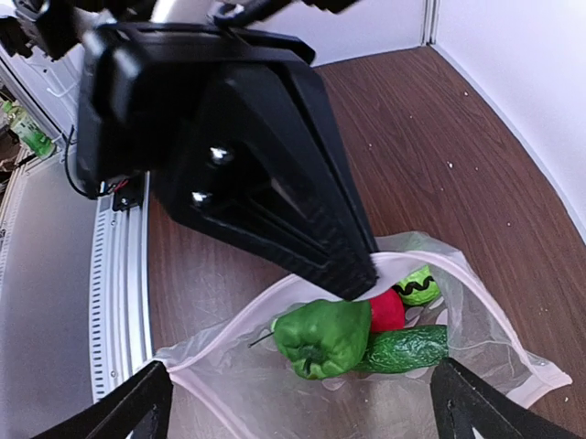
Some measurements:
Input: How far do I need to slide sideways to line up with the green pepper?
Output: Right: 1.7 cm.
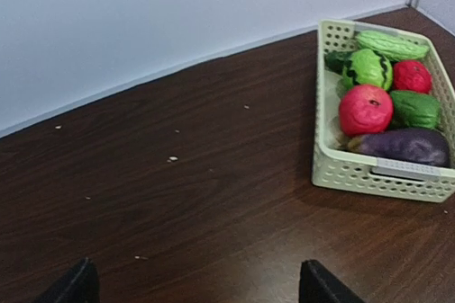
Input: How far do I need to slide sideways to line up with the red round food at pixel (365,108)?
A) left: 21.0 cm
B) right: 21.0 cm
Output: B) right: 21.0 cm
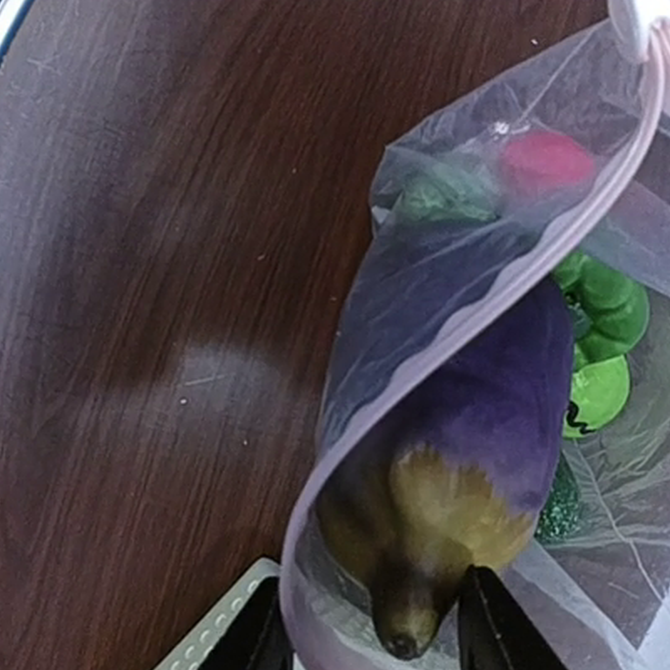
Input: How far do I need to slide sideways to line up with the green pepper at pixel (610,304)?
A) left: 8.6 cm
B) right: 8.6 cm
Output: B) right: 8.6 cm
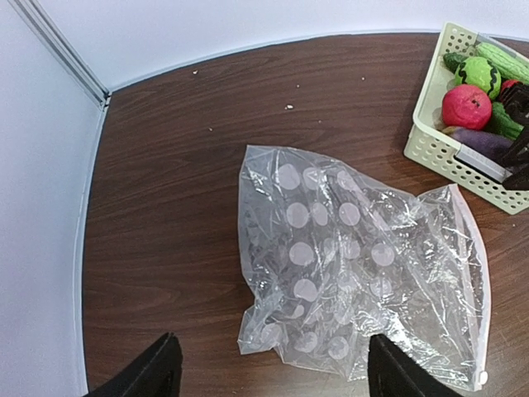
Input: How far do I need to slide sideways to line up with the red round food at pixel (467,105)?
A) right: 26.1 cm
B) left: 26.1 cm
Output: A) right: 26.1 cm
